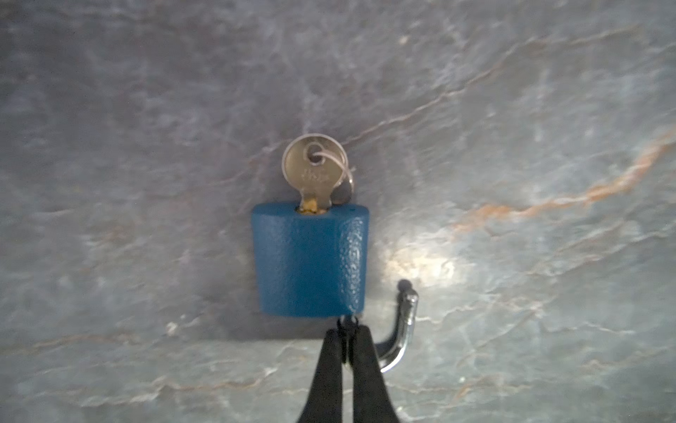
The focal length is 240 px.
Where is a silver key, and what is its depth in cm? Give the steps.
Position in the image: (314, 171)
Opposite edges: (289, 183), (347, 159)
Span in the image = sqrt((347 - 289)^2 + (183 - 159)^2) = 63 px
Physical span ≈ 2.0 cm
Depth = focal length * physical span / span in the image = 240 * 2.0 / 63 = 7.6 cm
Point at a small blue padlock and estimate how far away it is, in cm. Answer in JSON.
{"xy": [307, 263], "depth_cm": 7.7}
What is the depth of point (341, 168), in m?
0.08
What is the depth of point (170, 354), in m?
0.10
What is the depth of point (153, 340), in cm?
9.5
